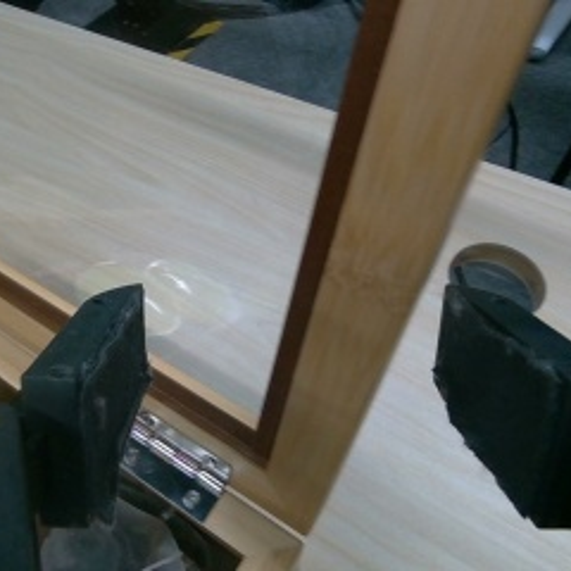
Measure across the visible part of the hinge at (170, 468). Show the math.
Physical size: about 1.8 cm
Opposite edges: (158, 488), (189, 440)
Apparent size = sqrt((189 - 158)^2 + (488 - 440)^2) = 57 px
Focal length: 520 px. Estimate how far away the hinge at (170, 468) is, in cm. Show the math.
Distance from the camera = focal length * physical size / apparent size = 520 * 1.8 / 57 = 16.4 cm
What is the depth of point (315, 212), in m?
0.099
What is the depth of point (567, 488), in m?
0.070
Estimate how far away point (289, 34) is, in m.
1.509
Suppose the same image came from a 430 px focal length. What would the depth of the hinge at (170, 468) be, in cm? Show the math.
Distance from the camera = focal length * physical size / apparent size = 430 * 1.8 / 57 = 13.6 cm
